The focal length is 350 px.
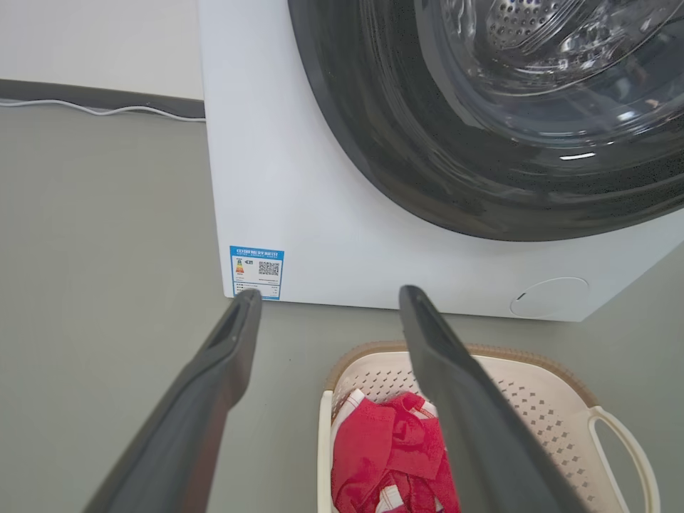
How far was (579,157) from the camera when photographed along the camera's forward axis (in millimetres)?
341

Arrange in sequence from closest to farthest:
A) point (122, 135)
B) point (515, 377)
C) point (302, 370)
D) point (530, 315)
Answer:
1. point (515, 377)
2. point (302, 370)
3. point (530, 315)
4. point (122, 135)

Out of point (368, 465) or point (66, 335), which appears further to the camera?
point (66, 335)

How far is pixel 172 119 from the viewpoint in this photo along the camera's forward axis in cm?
87.1

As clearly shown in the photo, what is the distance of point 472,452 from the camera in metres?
0.06

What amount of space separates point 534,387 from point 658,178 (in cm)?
25.9

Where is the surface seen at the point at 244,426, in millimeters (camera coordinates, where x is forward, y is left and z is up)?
(442, 124, -214)

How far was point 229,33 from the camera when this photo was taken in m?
0.26

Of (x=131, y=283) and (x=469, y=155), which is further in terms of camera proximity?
(x=131, y=283)

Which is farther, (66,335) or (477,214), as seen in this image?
(66,335)

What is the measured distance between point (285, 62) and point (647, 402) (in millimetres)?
733

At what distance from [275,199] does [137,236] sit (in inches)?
14.63

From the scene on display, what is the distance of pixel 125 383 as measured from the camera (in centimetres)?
45.2

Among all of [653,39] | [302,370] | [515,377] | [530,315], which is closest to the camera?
[653,39]

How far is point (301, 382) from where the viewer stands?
49.0 centimetres

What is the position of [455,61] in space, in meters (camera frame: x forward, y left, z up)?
(0.289, -0.095, 0.164)

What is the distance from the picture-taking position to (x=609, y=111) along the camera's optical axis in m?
0.34

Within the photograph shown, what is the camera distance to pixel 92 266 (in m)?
0.56

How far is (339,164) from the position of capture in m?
0.35

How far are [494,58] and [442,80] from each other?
0.201 feet

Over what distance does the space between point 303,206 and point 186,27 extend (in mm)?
669

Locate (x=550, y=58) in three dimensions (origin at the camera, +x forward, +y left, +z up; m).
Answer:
(0.314, -0.191, 0.183)

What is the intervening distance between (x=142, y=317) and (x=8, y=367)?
170mm
